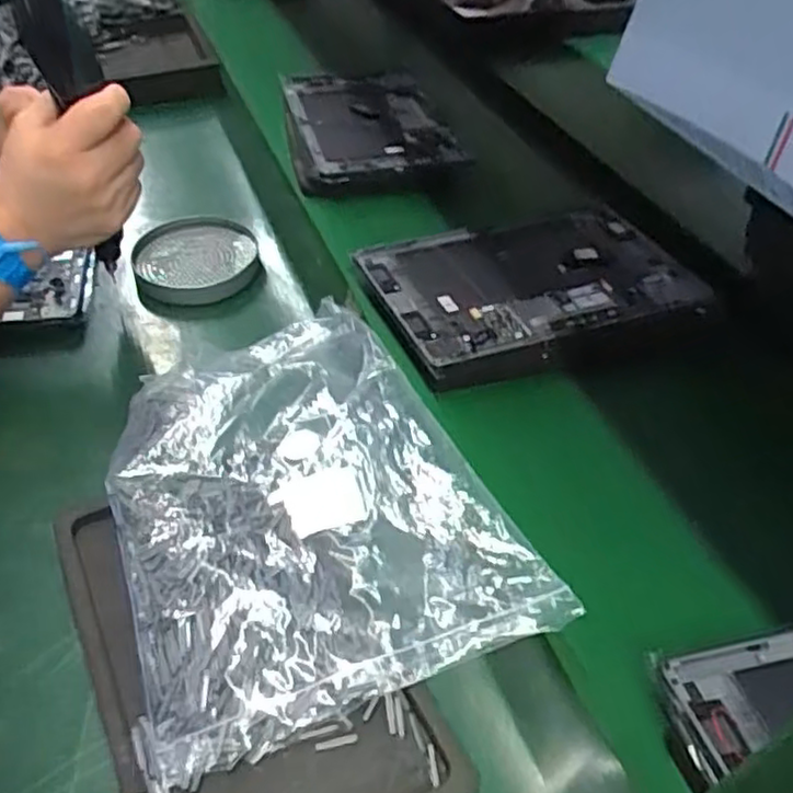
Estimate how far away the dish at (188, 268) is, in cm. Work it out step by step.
Endpoints: (131, 263), (261, 263)
True size ≈ 11.8 cm
Size in the image = 261 − 131 = 130 px
Focal length ≈ 740 px
Distance = focal length × true size / size in the image = 740 × 11.8 / 130 = 67.2 cm
